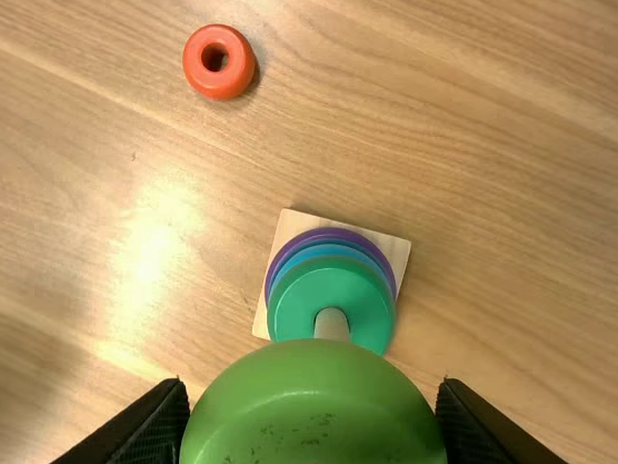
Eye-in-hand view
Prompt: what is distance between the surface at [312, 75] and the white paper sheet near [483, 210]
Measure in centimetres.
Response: not visible

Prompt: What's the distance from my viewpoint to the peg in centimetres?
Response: approximately 17.2 cm

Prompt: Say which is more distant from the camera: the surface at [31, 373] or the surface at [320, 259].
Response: the surface at [31, 373]

